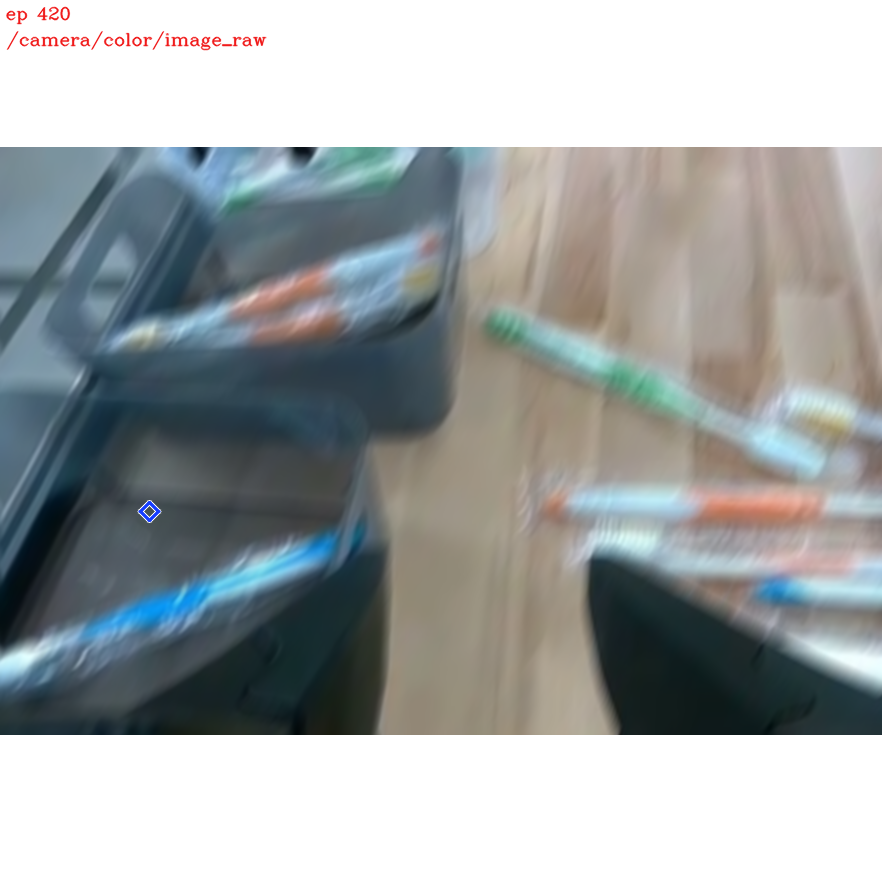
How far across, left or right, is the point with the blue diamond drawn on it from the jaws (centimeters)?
The side offset from the fingertips to the point with the blue diamond drawn on it works out to 16.7 centimetres to the left.
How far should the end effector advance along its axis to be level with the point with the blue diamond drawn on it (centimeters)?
Along the tool axis, the point with the blue diamond drawn on it sits beyond the tool tip by 23.0 centimetres.
